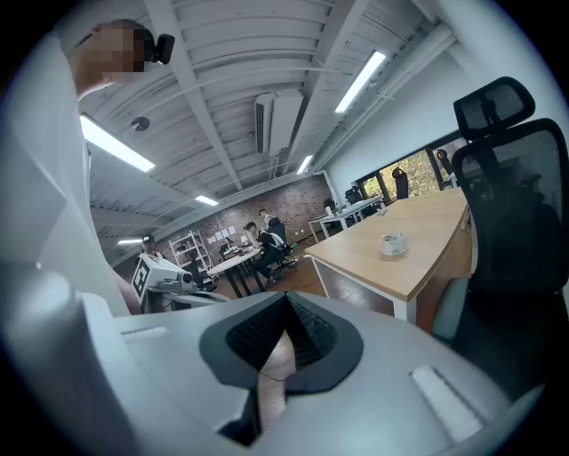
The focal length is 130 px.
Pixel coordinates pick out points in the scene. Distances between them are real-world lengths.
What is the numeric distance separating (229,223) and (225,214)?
333mm

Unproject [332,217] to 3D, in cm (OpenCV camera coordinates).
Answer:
(80.2, -16.6, 229.1)

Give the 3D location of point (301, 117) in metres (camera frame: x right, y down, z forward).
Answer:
(0.277, -1.970, 2.011)

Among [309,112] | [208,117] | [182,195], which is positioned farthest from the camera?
[182,195]

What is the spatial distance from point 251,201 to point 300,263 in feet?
8.762

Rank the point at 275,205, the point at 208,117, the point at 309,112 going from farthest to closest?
the point at 275,205
the point at 309,112
the point at 208,117

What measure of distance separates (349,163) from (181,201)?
5117mm

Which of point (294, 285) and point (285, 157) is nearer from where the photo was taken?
point (294, 285)

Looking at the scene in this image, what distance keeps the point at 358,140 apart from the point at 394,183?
1432mm

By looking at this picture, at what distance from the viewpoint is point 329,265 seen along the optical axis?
0.633 m

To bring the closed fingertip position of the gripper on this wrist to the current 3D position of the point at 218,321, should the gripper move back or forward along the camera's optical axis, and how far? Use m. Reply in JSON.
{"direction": "back", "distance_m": 0.049}

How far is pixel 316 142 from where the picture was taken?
10.945ft

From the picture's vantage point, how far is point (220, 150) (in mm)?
2078

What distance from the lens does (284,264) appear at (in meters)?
2.604

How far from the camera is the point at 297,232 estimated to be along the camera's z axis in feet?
14.795

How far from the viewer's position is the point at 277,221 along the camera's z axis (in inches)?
111.69

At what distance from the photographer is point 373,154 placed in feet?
8.953

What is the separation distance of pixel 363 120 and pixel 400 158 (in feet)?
3.613

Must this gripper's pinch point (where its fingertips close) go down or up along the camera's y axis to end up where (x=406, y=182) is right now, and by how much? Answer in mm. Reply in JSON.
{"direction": "up", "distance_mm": 698}

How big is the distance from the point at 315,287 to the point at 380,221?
1.333 meters

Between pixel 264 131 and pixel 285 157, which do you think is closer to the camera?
pixel 264 131

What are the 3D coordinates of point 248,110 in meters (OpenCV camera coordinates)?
(-0.607, -1.863, 1.722)

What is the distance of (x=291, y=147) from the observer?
2.988m

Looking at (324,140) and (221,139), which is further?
(324,140)

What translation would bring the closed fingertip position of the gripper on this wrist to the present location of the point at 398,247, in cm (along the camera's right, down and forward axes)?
(41.1, 1.9, 29.3)

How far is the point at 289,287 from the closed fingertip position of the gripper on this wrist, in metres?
2.148

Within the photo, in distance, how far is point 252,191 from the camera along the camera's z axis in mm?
4355
